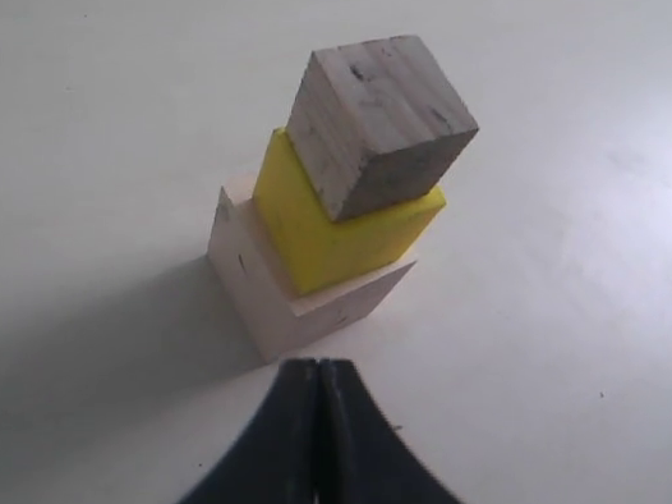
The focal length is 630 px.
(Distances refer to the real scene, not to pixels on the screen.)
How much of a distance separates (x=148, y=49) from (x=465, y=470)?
36.0cm

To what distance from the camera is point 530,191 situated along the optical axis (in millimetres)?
489

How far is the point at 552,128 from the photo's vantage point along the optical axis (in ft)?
1.741

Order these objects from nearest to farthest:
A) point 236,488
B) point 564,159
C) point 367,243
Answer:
1. point 236,488
2. point 367,243
3. point 564,159

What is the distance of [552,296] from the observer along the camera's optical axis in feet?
1.463

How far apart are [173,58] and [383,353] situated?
0.266 meters

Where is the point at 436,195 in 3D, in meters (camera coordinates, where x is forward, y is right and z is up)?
(0.280, 0.045, 0.025)

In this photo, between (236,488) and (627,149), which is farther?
(627,149)

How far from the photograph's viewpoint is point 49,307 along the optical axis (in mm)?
351

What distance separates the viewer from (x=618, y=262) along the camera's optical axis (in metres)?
0.477

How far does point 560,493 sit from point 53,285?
1.042 feet

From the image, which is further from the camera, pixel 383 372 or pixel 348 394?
pixel 383 372

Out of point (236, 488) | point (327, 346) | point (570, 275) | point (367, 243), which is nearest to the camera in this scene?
point (236, 488)

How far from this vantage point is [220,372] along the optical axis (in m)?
0.359

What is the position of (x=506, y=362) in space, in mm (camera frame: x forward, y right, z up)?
(411, 109, -71)

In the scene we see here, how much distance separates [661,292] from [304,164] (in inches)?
13.22

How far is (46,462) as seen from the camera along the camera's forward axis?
1.031 ft

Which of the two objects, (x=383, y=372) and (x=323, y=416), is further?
(x=383, y=372)

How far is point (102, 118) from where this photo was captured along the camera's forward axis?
0.422m

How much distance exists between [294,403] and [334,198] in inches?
6.26

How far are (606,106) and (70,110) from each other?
1.446 ft

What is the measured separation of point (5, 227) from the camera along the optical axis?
1.206 feet

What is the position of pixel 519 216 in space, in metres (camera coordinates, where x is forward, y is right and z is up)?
(0.474, 0.136, 0.026)
